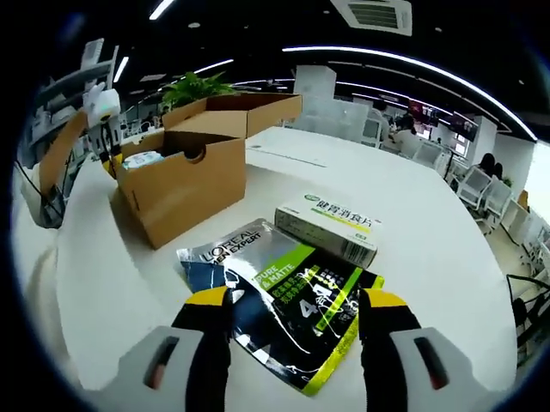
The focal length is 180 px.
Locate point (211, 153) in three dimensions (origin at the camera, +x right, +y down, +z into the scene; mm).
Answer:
(-88, -63, 183)

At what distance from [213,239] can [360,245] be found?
0.502 feet

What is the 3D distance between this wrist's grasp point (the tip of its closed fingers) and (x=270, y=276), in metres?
0.03

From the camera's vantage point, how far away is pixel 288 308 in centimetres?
12.1

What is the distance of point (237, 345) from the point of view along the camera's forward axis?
9.6 centimetres

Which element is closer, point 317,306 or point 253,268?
point 317,306

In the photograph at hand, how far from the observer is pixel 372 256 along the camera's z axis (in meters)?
0.15

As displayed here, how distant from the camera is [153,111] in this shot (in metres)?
3.69

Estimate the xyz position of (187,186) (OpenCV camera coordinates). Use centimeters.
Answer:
(-11.0, -2.4, 17.0)

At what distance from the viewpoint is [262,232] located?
0.19 meters

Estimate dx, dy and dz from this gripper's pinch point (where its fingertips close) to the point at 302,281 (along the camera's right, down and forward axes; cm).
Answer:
(-0.1, 0.5, 1.7)

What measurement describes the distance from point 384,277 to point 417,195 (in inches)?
12.35

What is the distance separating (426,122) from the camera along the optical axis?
203.3 centimetres

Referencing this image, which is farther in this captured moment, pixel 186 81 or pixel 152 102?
pixel 152 102

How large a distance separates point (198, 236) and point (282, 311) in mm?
127

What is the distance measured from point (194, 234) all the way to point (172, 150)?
270mm

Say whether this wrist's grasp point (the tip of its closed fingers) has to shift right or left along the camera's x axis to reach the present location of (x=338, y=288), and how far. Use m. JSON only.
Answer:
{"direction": "right", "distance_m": 0.029}

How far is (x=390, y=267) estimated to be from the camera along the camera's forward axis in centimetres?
17.1

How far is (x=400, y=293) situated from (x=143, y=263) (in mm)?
265

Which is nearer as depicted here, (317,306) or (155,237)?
(317,306)

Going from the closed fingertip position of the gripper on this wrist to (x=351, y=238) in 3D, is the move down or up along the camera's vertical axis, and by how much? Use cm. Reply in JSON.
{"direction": "up", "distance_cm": 2.8}

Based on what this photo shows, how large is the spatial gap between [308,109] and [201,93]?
0.68m

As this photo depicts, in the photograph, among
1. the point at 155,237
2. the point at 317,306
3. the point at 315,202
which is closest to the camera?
the point at 317,306

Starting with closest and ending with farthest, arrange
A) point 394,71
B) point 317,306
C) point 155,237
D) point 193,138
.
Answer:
point 317,306
point 155,237
point 193,138
point 394,71

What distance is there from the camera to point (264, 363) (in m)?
0.09

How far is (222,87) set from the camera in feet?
2.21

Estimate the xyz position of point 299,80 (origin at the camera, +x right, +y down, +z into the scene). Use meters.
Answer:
(0.255, -3.708, 4.221)
